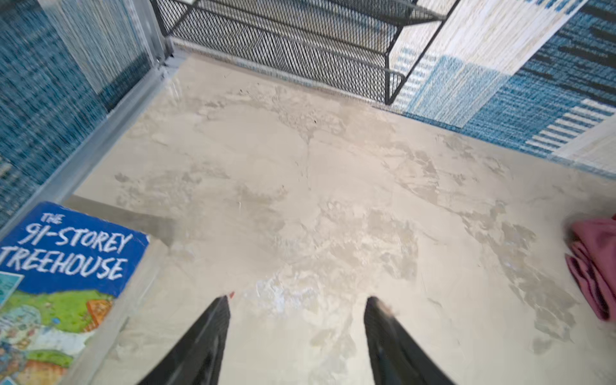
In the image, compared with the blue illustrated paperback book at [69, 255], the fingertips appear lower.
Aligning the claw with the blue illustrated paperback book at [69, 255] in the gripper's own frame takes 20.0 cm left and 5.0 cm down.
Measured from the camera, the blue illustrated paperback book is 19.1 cm away.
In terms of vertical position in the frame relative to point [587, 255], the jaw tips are further down.
